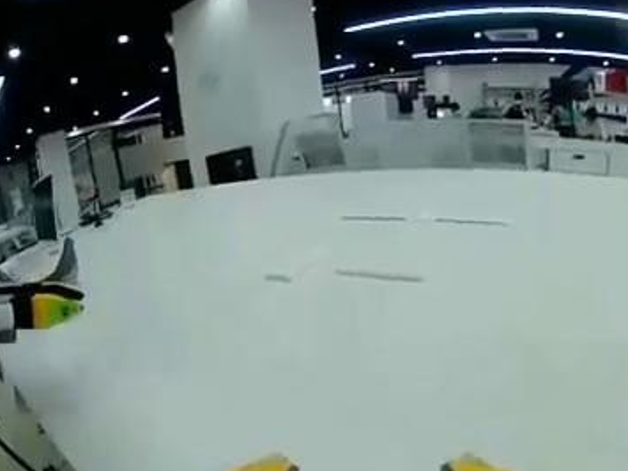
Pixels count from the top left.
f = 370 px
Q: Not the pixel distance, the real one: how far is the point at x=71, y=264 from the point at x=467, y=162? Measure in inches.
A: They're about 48.3 in apart.
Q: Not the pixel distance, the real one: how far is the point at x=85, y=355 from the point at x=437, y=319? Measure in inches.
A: They're about 14.5 in apart.
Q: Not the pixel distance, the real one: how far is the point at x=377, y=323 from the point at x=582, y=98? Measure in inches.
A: They're about 249.0 in apart.
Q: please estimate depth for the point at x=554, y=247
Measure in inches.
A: The point at x=554, y=247 sits about 16.4 in away.
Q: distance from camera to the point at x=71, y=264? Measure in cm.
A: Close to 58.7 cm.
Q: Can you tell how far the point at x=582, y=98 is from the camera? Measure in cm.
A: Somewhere near 453.1 cm.
